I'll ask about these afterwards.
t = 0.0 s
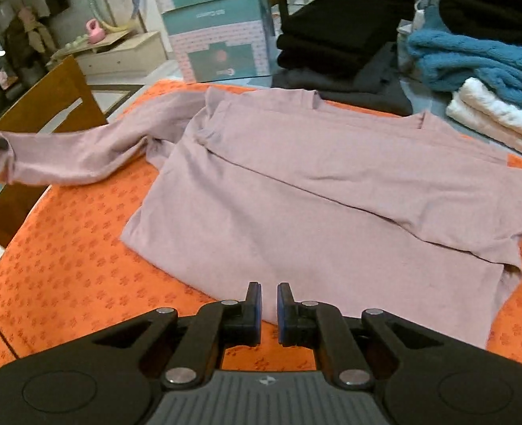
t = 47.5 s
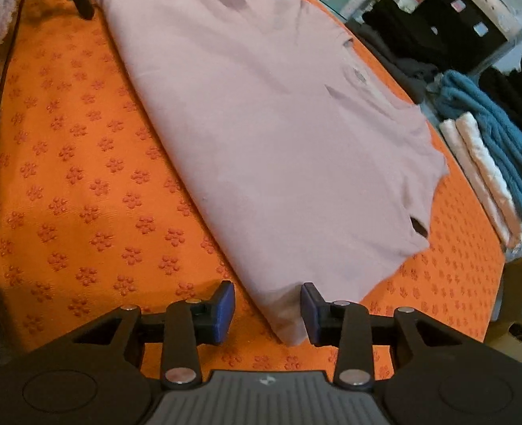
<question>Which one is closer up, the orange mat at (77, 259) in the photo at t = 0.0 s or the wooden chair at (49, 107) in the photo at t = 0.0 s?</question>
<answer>The orange mat</answer>
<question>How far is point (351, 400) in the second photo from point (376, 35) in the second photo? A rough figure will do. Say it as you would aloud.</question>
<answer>Five hundred eighty-five millimetres</answer>
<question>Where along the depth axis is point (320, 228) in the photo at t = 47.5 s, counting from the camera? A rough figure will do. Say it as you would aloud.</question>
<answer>Two hundred six millimetres</answer>
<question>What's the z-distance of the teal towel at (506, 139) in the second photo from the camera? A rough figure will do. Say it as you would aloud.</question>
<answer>Three hundred sixty-nine millimetres</answer>
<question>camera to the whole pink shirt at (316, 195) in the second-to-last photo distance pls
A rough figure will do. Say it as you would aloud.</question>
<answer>Two hundred ninety-six millimetres</answer>
